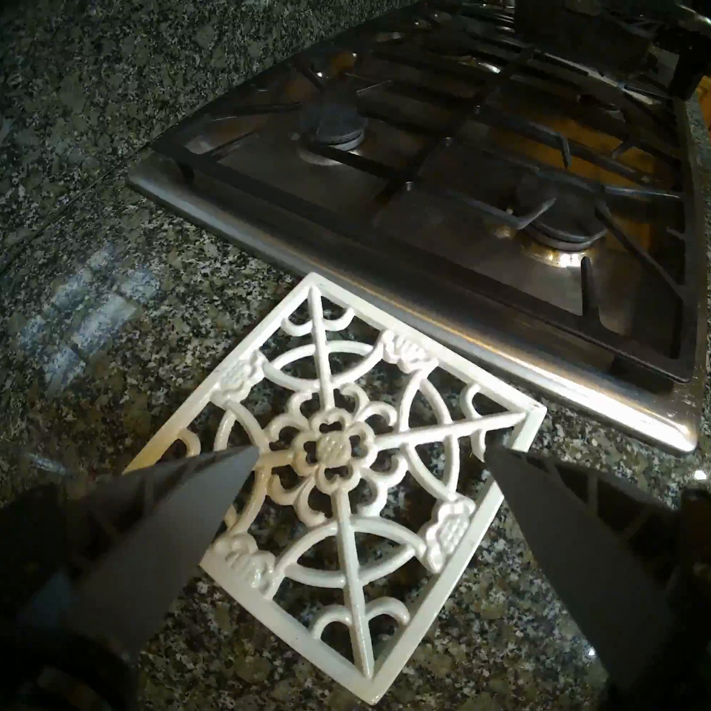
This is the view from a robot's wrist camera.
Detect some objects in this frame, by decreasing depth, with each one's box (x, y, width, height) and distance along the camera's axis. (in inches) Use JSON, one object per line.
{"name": "gas cooktop", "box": [130, 3, 576, 448], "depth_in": 9.7}
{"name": "white metal trivet", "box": [127, 273, 419, 430], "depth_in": 7.8}

